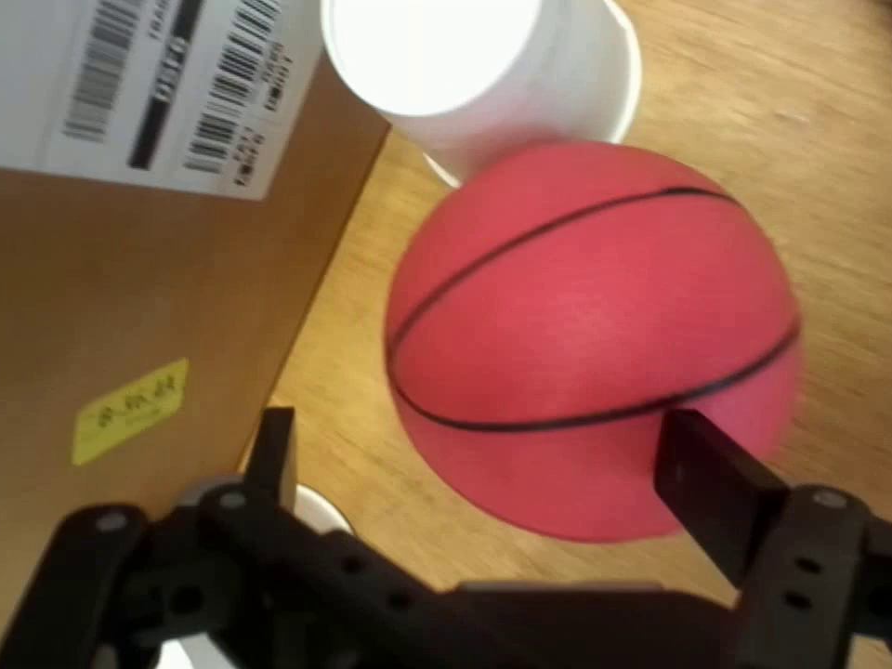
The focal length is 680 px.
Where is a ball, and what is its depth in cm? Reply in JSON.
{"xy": [594, 309], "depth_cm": 15.7}
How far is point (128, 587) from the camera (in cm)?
9.9
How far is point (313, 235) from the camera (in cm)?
28.4
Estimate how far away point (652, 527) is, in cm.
17.4
